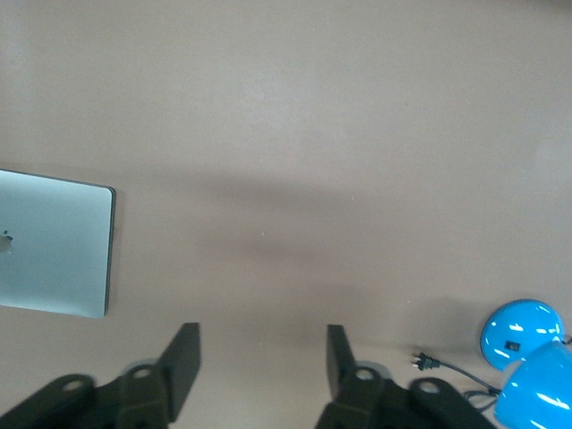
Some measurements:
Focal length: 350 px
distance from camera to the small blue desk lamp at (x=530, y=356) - 14.5 inches
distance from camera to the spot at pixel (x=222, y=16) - 18.5 inches
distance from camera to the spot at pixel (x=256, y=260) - 21.5 inches
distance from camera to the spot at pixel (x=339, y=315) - 22.6 inches
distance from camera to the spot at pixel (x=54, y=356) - 22.3 inches
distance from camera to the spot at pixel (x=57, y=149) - 19.6 inches
